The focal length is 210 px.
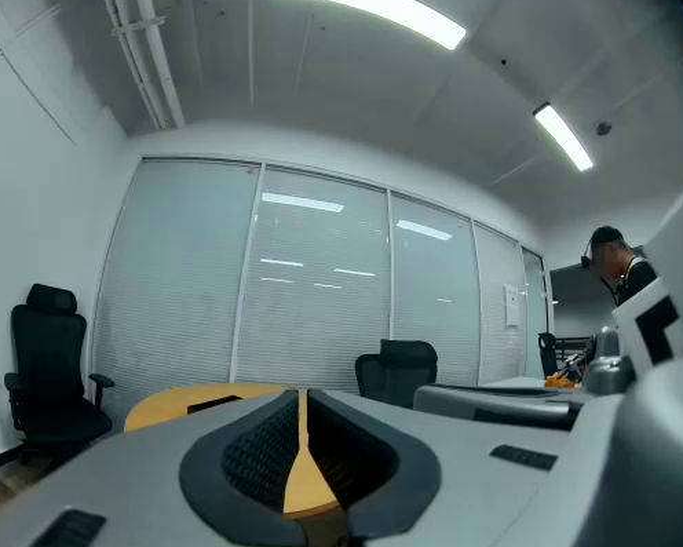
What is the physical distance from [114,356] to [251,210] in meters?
1.408

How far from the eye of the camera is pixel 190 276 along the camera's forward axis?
1120 millimetres

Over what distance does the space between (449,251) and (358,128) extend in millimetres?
1495

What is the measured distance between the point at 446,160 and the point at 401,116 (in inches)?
29.70

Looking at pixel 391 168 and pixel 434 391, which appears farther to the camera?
pixel 391 168

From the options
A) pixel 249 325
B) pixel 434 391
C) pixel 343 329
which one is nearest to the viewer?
pixel 434 391

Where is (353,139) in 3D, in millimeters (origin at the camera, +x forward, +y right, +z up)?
(1873, 149, 1289)

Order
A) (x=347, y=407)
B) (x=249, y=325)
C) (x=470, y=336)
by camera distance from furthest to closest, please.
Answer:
(x=470, y=336), (x=249, y=325), (x=347, y=407)

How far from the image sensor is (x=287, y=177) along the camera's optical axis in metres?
1.530

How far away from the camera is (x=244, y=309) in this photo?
1195 mm

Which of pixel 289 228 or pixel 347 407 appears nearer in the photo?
pixel 347 407

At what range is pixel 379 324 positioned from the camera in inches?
59.09

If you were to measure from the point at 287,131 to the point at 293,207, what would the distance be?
81.0 cm

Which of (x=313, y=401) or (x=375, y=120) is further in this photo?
(x=375, y=120)

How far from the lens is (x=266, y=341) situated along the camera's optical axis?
1.197m

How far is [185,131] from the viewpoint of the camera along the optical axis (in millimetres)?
1314

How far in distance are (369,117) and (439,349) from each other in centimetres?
240.3

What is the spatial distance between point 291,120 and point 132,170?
1.452 m

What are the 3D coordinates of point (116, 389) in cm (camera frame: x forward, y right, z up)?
(74.4, -144.4, -74.9)

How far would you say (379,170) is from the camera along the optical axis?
1876mm

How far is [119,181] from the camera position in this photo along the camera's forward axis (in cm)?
101.5

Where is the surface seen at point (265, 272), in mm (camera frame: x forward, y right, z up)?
(1298, -497, 14)

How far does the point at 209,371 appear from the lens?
102.7cm
